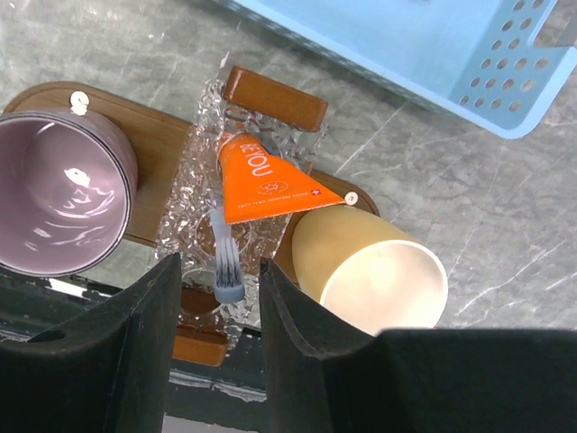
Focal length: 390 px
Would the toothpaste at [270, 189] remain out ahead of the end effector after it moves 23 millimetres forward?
yes
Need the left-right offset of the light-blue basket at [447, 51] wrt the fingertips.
178 millimetres to the right
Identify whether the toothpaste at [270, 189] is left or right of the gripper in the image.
right
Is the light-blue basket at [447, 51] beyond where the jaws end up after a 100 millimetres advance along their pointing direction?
yes
